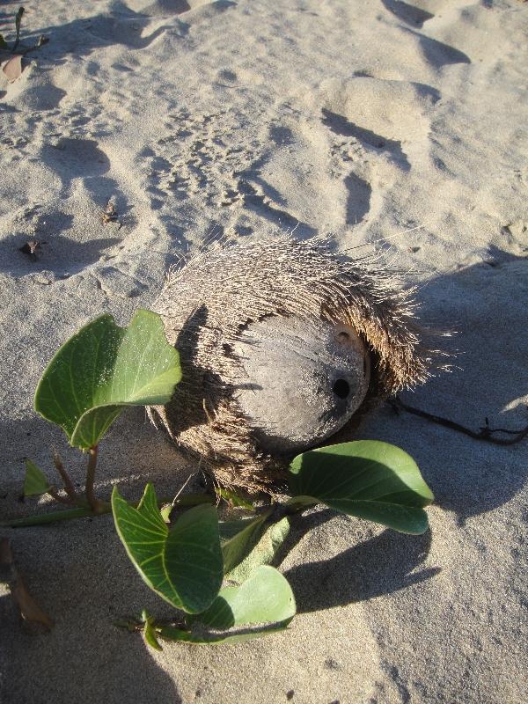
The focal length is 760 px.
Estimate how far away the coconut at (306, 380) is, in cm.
48.8
